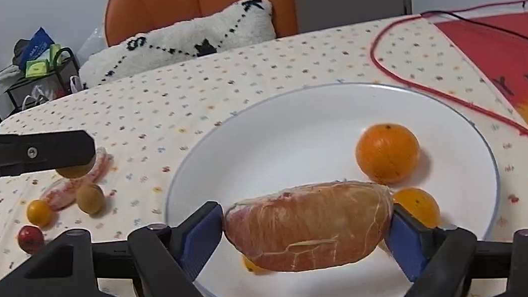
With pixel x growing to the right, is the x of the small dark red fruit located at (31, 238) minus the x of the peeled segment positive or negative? negative
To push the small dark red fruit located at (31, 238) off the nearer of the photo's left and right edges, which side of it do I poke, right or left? right
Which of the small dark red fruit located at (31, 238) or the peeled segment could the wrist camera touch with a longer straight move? the small dark red fruit
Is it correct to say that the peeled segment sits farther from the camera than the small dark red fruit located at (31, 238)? no
